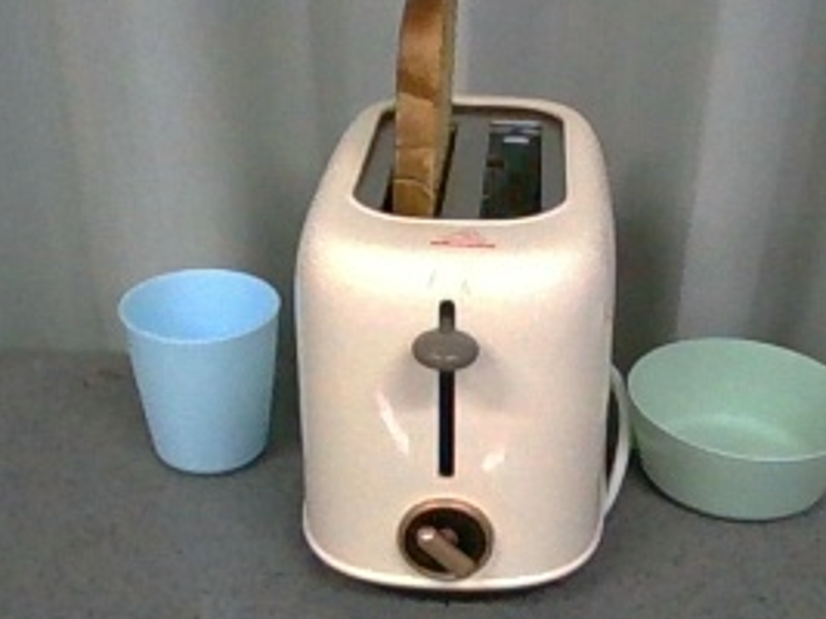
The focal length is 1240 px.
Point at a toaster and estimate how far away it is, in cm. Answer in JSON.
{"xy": [456, 326], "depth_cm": 45.9}
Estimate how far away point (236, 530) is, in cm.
59.2
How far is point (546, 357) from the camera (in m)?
0.472
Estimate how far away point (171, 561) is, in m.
0.568
